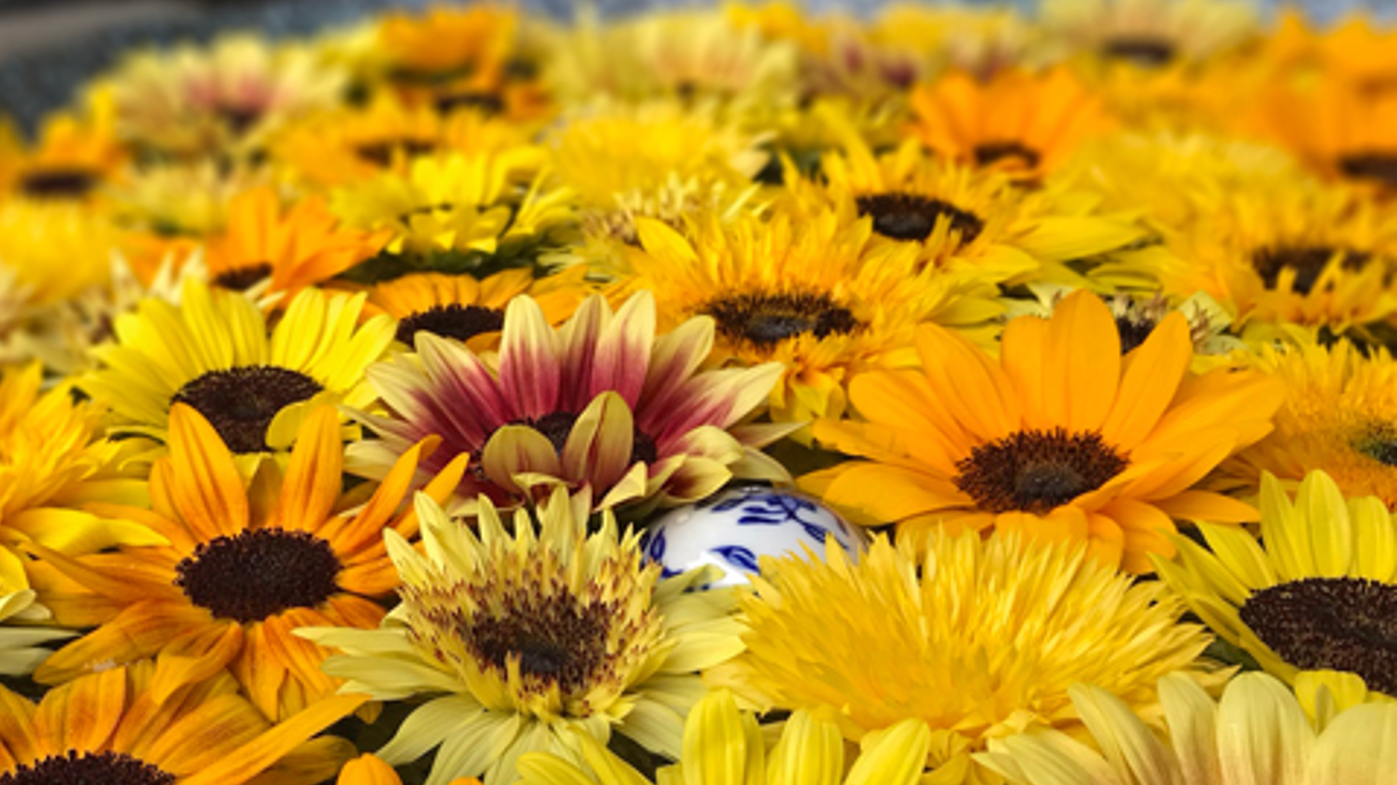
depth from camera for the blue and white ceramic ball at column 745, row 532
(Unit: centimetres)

65.5 centimetres.

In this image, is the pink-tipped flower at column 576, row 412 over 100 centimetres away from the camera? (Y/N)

N.

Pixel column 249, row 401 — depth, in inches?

29.0 inches.

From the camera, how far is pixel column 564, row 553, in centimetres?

63.1 centimetres.

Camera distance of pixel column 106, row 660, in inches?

26.3 inches.

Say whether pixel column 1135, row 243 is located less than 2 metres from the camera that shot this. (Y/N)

Y.

